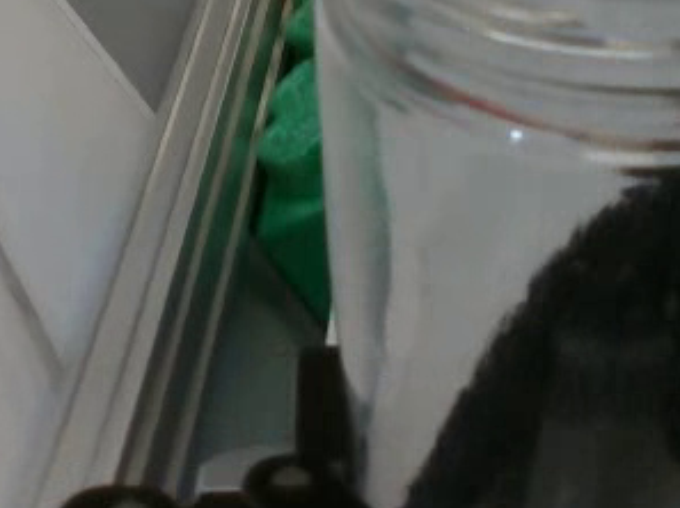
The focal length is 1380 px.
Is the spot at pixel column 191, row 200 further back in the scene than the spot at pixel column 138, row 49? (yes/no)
No
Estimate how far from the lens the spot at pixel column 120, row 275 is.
The spot at pixel column 120, row 275 sits about 85.3 centimetres away.
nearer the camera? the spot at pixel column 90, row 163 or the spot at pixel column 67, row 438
The spot at pixel column 67, row 438 is closer to the camera.
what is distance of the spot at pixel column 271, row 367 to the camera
The camera is 107.2 centimetres from the spot at pixel column 271, row 367.
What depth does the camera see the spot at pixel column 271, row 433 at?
Somewhere near 103.9 centimetres.
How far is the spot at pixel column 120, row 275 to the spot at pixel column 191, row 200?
Roughly 6.8 centimetres.
